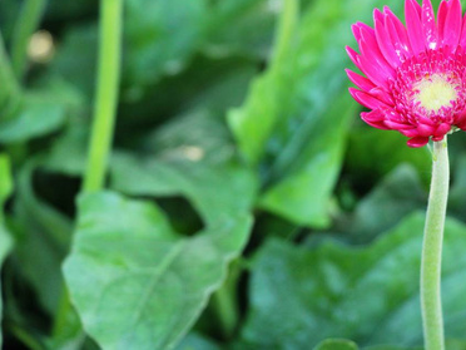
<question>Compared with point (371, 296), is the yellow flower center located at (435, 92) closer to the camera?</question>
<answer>yes</answer>
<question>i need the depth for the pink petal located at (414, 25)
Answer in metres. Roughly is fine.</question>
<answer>Around 0.61 m.</answer>
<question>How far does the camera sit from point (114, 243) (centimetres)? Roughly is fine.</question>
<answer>Roughly 81 cm.</answer>
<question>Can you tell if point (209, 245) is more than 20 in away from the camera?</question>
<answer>yes</answer>
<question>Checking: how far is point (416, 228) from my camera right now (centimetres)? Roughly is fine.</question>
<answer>The camera is 86 cm from point (416, 228).</answer>
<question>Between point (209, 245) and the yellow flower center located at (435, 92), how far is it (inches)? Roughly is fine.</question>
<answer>roughly 10 in</answer>
